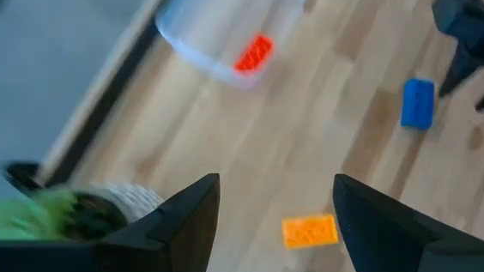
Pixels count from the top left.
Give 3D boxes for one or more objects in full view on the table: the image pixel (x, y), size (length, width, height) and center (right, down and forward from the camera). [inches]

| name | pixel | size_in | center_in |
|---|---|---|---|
| blue block | [418, 107] | [2.6, 1.6, 0.7] | [9.3, -1.6, 14.3] |

